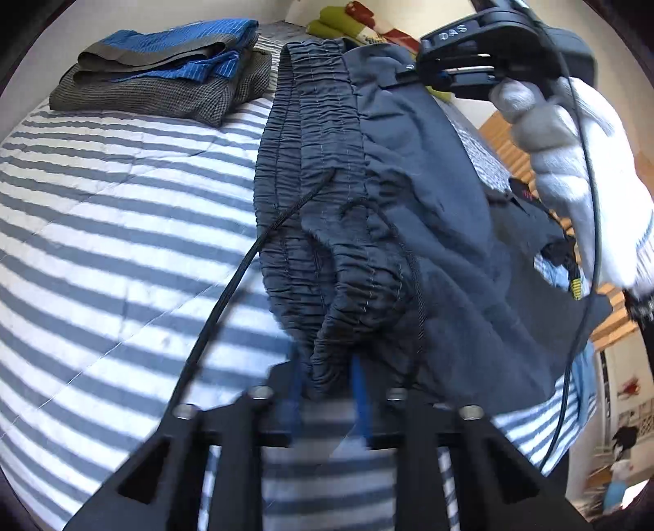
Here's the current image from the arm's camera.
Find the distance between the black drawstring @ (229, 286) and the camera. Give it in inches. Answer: It's roughly 5.3 inches from the lens.
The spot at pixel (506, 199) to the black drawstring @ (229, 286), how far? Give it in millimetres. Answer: approx 588 millimetres
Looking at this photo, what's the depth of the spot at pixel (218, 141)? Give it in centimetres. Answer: I'd estimate 18.9 centimetres.
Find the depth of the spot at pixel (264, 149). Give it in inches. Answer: Maybe 5.2 inches.
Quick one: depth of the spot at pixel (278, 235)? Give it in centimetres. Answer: It's 12.8 centimetres away.
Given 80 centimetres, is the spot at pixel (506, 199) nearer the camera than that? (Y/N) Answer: Y
